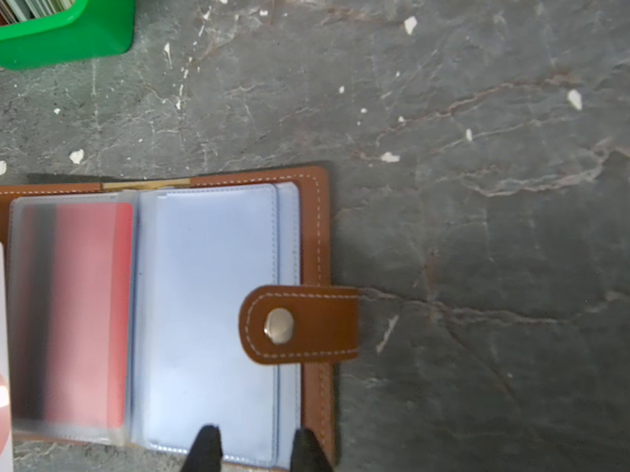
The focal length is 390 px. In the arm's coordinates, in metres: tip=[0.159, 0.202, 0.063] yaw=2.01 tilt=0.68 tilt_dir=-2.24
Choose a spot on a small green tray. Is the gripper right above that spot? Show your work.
Small green tray: at (90, 29)
Going straight down, the gripper lands at: (296, 393)
Gap right in the picture ≈ -0.082 m
Gap up in the picture ≈ 0.135 m
Picture right, in the arm's axes = (cos(yaw), sin(yaw)) = (cos(2.01), sin(2.01)) = (-0.425, 0.905)
Picture up, in the arm's axes = (-sin(yaw), cos(yaw)) = (-0.905, -0.425)
Move = gap right * picture right + gap up * picture up = -0.082 * (-0.425, 0.905) + 0.135 * (-0.905, -0.425) = (-0.087, -0.132) m
Target = tip + move = (0.159, 0.202) + (-0.087, -0.132) = (0.072, 0.070) m
Length of the move = sqrt((-0.087)^2 + (-0.132)^2) = 0.158 m
Lined up (within 0.02 m)? 0.158 >= 0.02, so no
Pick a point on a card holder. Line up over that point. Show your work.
Card holder: at (321, 306)
Going straight down, the gripper lands at: (296, 393)
Gap right in the picture ≈ 0.012 m
Gap up in the picture ≈ 0.030 m
Picture right, in the arm's axes = (cos(yaw), sin(yaw)) = (cos(2.01), sin(2.01)) = (-0.425, 0.905)
Picture up, in the arm's axes = (-sin(yaw), cos(yaw)) = (-0.905, -0.425)
Move = gap right * picture right + gap up * picture up = 0.012 * (-0.425, 0.905) + 0.030 * (-0.905, -0.425) = (-0.032, -0.002) m
Target = tip + move = (0.159, 0.202) + (-0.032, -0.002) = (0.127, 0.200) m
Length of the move = sqrt((-0.032)^2 + (-0.002)^2) = 0.032 m
Lined up already (within 0.02 m)? 0.032 >= 0.02, so no
